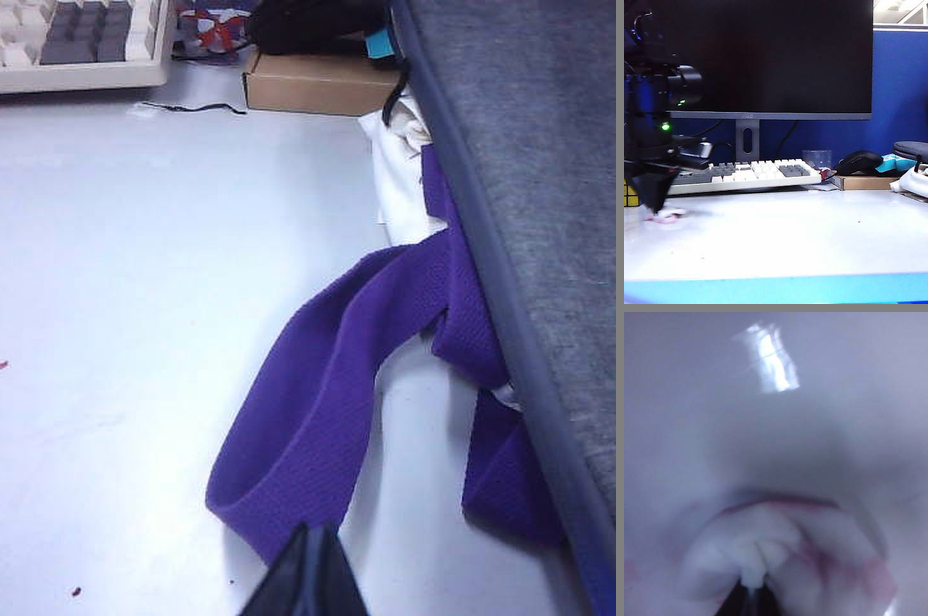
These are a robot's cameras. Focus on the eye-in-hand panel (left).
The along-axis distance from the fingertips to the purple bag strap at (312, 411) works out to 9 cm.
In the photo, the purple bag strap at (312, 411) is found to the left of the gripper.
